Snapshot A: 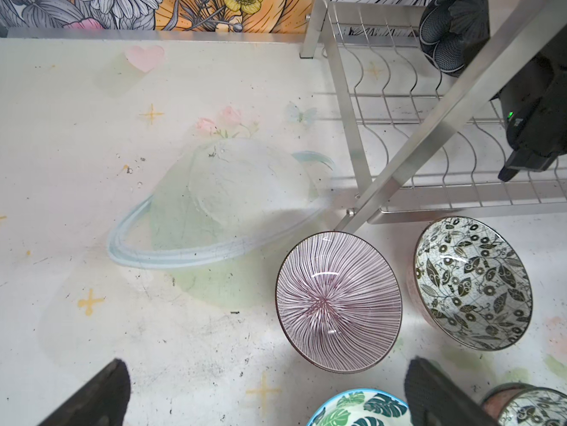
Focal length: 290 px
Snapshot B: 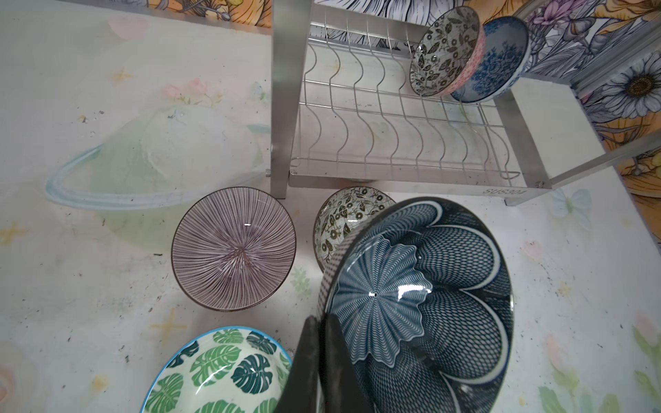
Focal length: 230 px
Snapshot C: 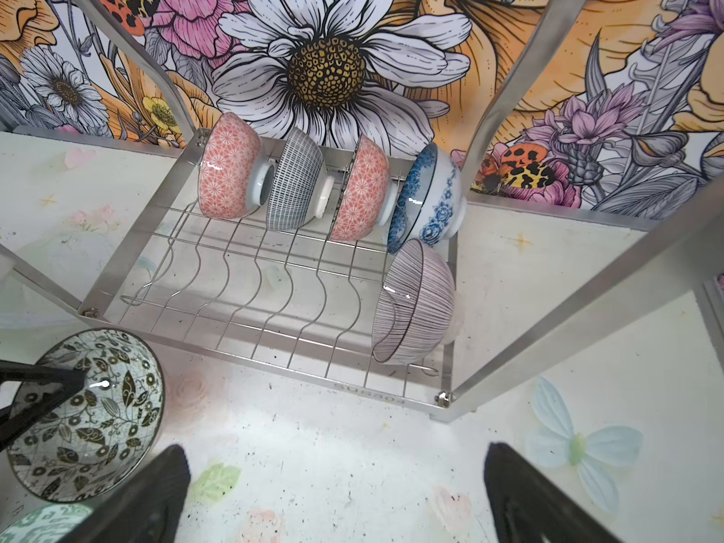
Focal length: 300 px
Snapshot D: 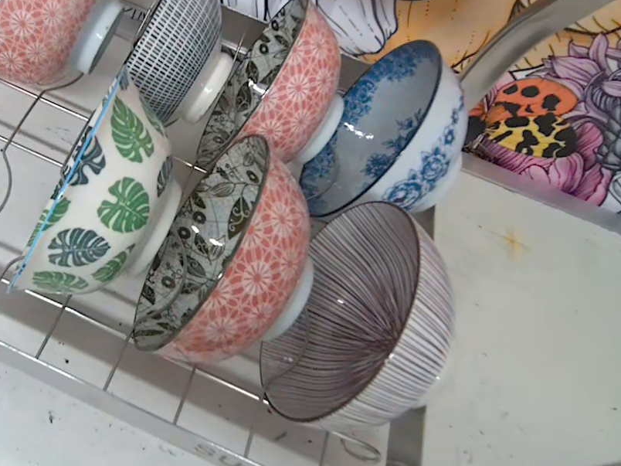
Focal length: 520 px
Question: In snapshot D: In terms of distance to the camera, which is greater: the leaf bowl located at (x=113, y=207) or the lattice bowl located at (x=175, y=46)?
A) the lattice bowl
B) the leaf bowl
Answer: A

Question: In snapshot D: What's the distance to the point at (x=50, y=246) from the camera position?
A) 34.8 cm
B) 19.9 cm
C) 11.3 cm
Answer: B

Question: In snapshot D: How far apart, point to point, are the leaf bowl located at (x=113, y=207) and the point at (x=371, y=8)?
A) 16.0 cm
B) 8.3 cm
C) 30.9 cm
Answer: C

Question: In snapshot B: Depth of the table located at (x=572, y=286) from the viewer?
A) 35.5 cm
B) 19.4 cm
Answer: A

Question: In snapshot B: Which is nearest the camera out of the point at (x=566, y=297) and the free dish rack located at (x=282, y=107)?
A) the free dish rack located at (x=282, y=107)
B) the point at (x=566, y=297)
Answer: A

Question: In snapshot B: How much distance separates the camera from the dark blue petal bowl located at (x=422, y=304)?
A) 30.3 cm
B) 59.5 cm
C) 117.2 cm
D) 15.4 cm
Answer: D

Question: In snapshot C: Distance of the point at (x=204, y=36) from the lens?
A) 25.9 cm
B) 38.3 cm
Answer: B

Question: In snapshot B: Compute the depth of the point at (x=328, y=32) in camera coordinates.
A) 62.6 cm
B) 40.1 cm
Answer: B

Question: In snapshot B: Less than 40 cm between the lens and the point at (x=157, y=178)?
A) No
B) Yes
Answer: B

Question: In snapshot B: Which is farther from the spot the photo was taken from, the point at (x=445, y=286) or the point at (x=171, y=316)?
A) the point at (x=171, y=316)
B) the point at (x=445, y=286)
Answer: A

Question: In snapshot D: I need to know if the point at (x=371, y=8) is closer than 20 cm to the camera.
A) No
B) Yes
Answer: A

